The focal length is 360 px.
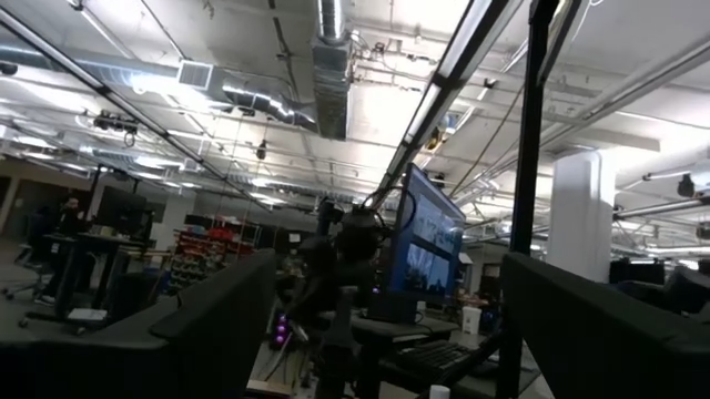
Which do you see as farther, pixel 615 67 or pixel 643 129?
pixel 643 129

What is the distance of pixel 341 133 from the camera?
342.9cm

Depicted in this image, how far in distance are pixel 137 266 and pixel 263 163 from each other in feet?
6.185

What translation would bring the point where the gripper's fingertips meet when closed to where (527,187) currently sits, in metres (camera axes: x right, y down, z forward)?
(0.318, -0.048, 0.585)

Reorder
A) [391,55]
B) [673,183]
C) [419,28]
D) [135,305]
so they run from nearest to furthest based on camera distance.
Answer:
[419,28] → [391,55] → [135,305] → [673,183]

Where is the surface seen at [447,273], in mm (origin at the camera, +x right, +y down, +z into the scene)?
(327, 258, 1315)

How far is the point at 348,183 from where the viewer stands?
4908mm

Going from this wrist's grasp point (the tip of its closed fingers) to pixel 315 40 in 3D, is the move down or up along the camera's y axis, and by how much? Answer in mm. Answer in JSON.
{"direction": "up", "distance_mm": 1043}

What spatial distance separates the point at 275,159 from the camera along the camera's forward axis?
4653mm

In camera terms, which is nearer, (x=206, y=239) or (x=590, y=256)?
(x=590, y=256)

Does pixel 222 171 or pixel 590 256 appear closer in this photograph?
pixel 590 256

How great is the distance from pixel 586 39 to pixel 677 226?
3508mm

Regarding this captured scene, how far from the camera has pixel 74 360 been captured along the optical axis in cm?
4.1

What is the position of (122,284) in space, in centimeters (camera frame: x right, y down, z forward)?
(-206.7, 71.6, 311.9)

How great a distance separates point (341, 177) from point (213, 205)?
166.8cm

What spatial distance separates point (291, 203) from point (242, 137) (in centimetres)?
102.2

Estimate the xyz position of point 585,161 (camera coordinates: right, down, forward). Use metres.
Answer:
(2.035, -0.372, 3.195)

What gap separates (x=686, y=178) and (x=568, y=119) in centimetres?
156.4

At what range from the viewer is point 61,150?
4.288 meters

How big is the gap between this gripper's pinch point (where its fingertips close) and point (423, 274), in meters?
1.032

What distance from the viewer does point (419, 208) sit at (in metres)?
1.051

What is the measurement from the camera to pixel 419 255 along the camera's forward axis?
1069 mm

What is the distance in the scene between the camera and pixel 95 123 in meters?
4.008

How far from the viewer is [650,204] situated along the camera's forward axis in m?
3.941

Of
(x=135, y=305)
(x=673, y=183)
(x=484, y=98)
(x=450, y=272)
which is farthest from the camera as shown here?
(x=673, y=183)

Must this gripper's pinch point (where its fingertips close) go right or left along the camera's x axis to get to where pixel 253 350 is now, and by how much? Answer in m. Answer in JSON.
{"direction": "left", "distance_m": 0.037}

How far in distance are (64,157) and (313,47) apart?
3.845 m
